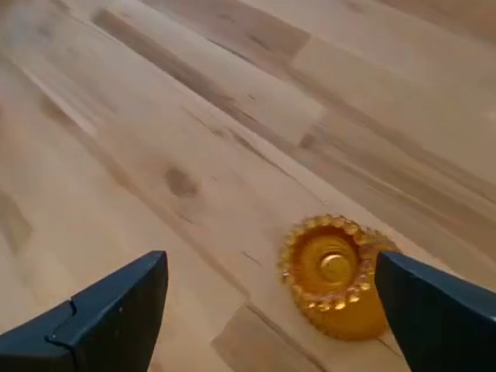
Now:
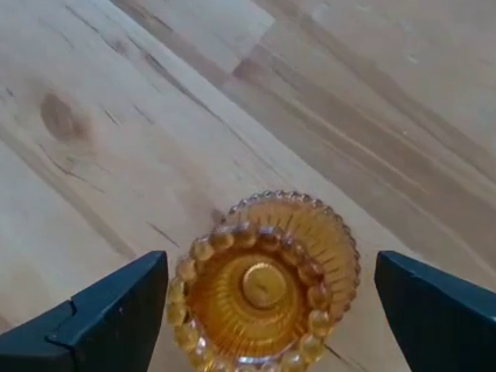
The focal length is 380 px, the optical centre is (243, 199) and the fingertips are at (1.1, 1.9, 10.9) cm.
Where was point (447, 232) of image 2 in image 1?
[468, 247]
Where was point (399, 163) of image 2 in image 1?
[429, 201]
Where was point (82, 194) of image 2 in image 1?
[193, 234]
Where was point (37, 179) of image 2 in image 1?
[163, 224]
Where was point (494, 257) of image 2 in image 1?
out of view
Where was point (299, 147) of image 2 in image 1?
[354, 194]
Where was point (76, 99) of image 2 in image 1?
[191, 170]
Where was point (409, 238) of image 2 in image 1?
[438, 253]
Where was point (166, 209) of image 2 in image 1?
[255, 241]
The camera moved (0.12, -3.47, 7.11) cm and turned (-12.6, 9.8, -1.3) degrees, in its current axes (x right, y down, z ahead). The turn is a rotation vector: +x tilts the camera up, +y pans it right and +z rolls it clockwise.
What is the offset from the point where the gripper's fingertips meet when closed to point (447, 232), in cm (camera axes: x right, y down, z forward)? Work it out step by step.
In image 1: (468, 247)
Lens distortion: small
Corrected for the turn = (468, 247) rotated by (12.6, -9.8, 1.3) degrees = (387, 166)
Parallax in y = 166 - 232 = -66 px
Pixels from centre = 166 - 199 = -33 px
Depth = (focal length * move down - pixels from centre * move ahead) / parallax = (380 * (-3.47) - (-33) * 7.11) / (-66) = (-1318.6 - (-234.63)) / (-66) = -1083.97 / (-66) = 16.4 cm
Right of the camera = (x - centre x) * depth / focal length = (447 - 243) * 16.4 / 380 = 8.8 cm
Down from the camera = (y - centre y) * depth / focal length = (232 - 199) * 16.4 / 380 = 1.4 cm
From the fingertips = (right, down, depth) - fingertips = (8.8, 1.4, 16.4) - (1.1, 1.9, 10.9) = (7.7, -0.5, 5.5) cm
Is that point where the fingertips would close? no
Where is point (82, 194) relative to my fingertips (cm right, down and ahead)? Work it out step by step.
In image 1: (193, 234)
Lens distortion: small
Corrected for the turn = (193, 234) rotated by (12.6, -9.8, 1.3) degrees = (124, 148)
Parallax in y = 148 - 194 = -46 px
Pixels from centre = 148 - 199 = -51 px
Depth = (focal length * move down - pixels from centre * move ahead) / parallax = (380 * (-3.47) - (-51) * 7.11) / (-46) = (-1318.6 - (-362.61)) / (-46) = -955.99 / (-46) = 20.8 cm
Right of the camera = (x - centre x) * depth / focal length = (82 - 243) * 20.8 / 380 = -8.8 cm
Down from the camera = (y - centre y) * depth / focal length = (194 - 199) * 20.8 / 380 = -0.3 cm
From the fingertips = (right, down, depth) - fingertips = (-8.8, -0.3, 20.8) - (1.1, 1.9, 10.9) = (-9.9, -2.2, 9.9) cm
Is that point where the fingertips would close? no
